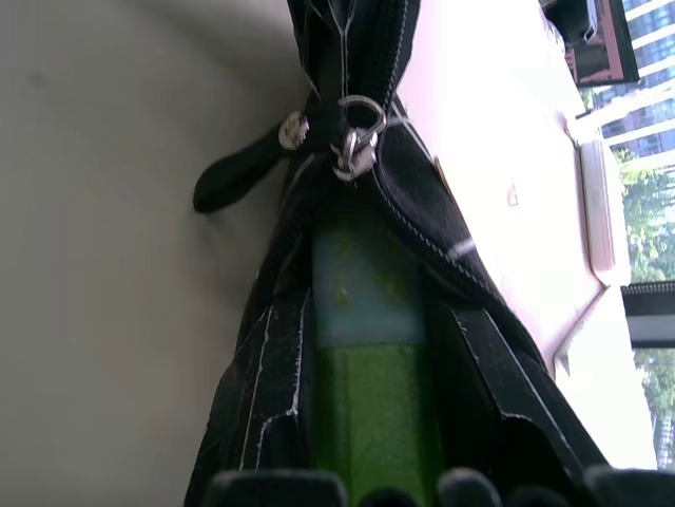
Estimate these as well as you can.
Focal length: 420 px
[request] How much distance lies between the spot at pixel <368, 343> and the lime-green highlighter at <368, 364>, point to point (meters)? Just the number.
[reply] 0.004
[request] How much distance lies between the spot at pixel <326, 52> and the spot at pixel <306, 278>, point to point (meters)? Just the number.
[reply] 0.048
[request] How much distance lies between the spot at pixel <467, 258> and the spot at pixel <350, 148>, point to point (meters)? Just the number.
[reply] 0.030
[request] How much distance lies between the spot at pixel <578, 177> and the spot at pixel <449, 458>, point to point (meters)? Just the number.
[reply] 0.567
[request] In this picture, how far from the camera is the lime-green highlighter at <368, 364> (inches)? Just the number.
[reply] 3.0
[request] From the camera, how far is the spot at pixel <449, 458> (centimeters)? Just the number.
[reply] 7.0
